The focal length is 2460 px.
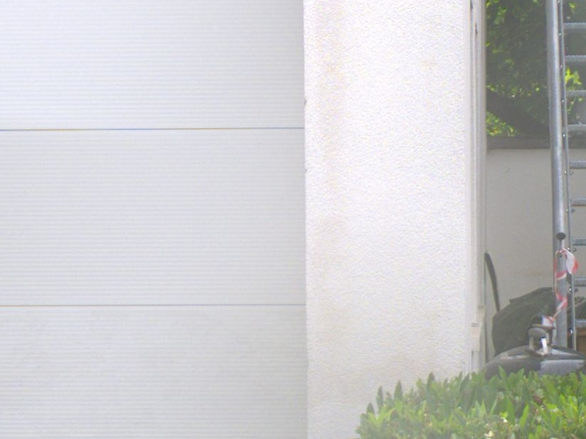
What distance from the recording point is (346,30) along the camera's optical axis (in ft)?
25.5

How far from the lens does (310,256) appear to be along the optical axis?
8510 millimetres

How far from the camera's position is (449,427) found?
622 cm

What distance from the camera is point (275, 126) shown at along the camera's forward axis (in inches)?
334

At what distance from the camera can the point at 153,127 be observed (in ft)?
28.1

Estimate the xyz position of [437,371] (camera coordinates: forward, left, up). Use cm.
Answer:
(775, -46, -48)

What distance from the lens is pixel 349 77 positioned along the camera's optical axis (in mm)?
7767

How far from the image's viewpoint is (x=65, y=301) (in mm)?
8571

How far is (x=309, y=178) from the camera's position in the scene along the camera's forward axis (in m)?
8.51

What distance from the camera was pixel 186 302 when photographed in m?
8.53
